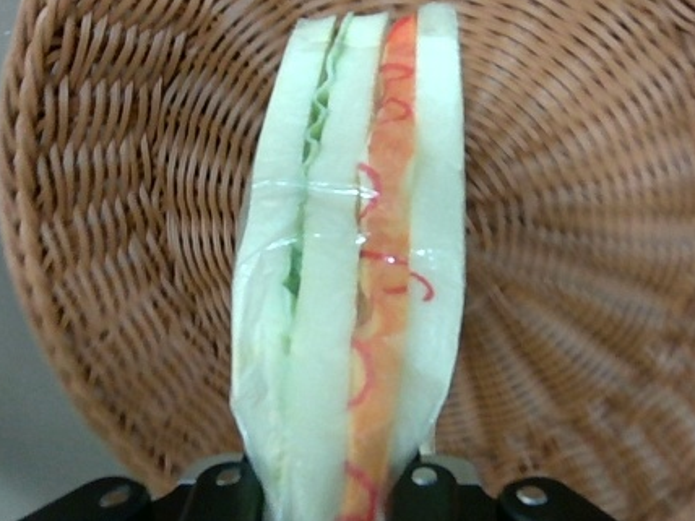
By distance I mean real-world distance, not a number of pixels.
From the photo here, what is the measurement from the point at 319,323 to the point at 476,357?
0.443 feet

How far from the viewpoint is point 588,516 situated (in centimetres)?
10.4

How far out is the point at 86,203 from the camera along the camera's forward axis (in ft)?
0.80

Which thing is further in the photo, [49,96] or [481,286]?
[481,286]

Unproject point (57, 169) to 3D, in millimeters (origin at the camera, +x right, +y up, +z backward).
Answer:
(-103, 33, -230)

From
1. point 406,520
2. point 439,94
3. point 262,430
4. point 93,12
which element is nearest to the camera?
point 406,520

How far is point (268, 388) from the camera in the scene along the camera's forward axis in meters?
0.13

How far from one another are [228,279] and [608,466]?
168mm

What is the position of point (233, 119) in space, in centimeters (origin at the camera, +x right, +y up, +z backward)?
(-4.4, 5.4, -24.3)

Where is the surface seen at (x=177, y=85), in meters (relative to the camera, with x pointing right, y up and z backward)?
(-0.065, 0.068, -0.245)

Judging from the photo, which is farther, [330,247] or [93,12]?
[93,12]

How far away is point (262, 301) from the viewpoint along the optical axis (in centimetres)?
13.9

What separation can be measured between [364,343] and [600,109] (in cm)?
13.8

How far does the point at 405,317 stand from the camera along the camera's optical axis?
13.8 cm

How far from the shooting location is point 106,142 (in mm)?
240

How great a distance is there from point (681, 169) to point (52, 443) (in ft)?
1.03

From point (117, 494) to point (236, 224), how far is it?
0.498 ft

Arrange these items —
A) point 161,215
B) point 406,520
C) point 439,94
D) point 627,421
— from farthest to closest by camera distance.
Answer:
1. point 161,215
2. point 627,421
3. point 439,94
4. point 406,520

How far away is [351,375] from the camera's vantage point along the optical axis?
133 millimetres

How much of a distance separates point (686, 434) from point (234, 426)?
178mm

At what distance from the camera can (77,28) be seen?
0.692 ft

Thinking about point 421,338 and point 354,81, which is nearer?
point 421,338

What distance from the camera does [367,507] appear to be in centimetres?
12.7
